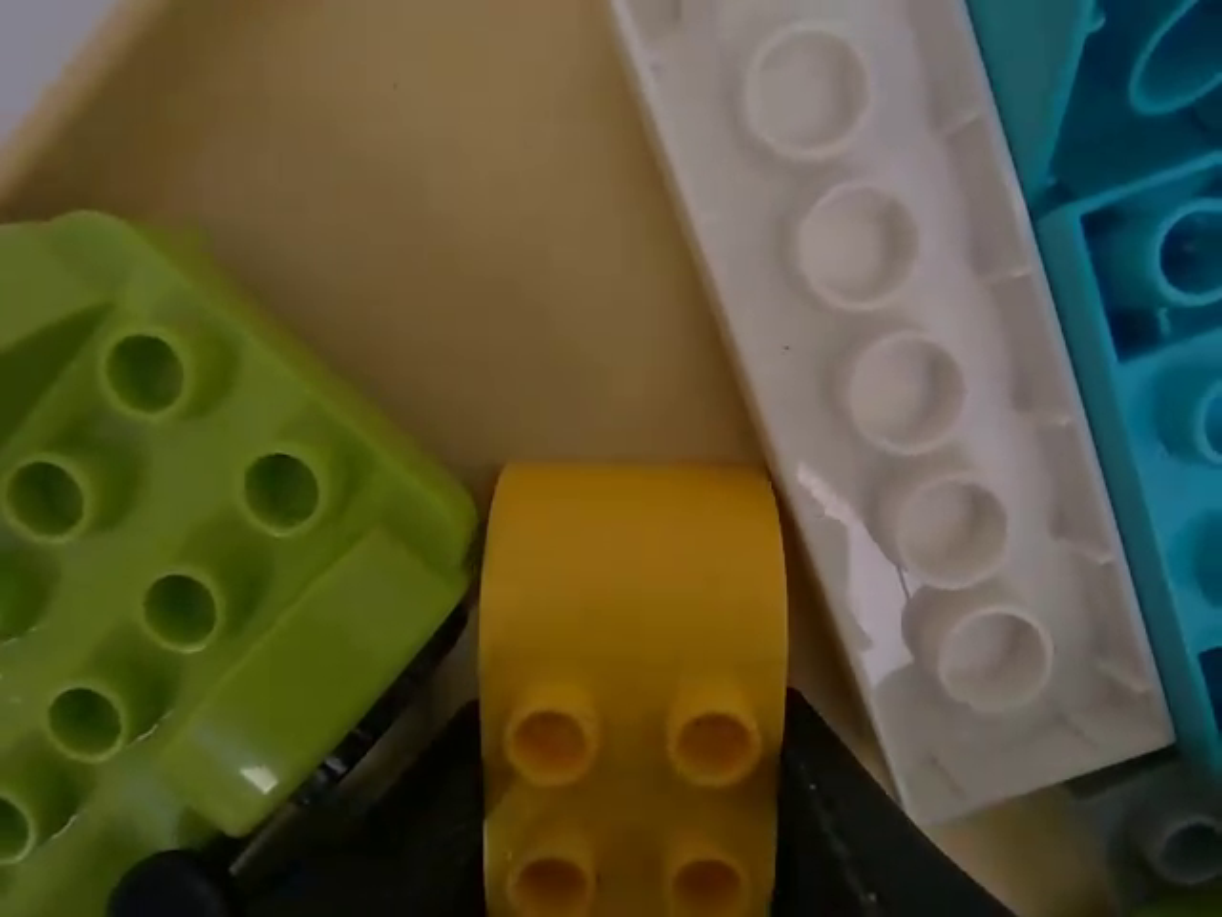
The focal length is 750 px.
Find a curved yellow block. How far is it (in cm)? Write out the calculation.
Location: (632, 614)
Edge pixels: (480, 690), (785, 690)
Apparent size = 785 − 480 = 305 px
Real size ≈ 3.1 cm
Distance = focal length × real size ÷ apparent size = 750 × 3.1 ÷ 305 = 7.6 cm
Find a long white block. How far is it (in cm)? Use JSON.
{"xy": [898, 392], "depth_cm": 7.7}
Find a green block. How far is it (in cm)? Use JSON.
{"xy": [231, 553], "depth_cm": 7.3}
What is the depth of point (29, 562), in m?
0.07
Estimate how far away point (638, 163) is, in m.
0.09
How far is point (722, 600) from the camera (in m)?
0.08
